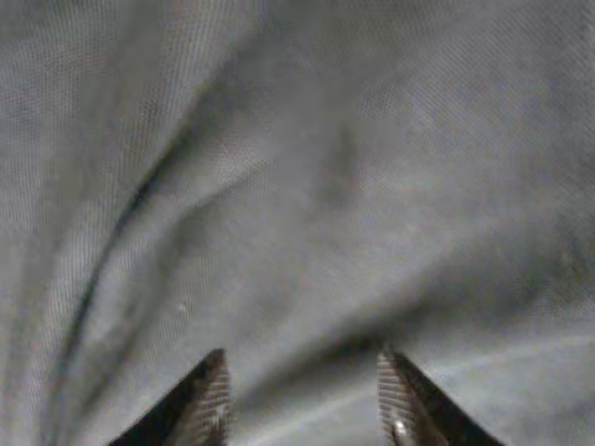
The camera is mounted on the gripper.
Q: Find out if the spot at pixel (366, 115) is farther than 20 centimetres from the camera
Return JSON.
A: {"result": false}
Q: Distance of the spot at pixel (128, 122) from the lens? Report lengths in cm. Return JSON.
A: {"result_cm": 10.6}
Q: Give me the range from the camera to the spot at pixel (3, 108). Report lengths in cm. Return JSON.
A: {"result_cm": 10.6}
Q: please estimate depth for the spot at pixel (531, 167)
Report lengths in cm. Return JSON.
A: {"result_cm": 10.5}
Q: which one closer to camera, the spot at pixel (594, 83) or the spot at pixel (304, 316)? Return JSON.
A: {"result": "spot at pixel (594, 83)"}
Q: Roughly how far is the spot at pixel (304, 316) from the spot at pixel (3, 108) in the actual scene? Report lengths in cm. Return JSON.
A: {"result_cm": 10.5}
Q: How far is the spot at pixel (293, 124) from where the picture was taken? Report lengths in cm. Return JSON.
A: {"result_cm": 10.3}
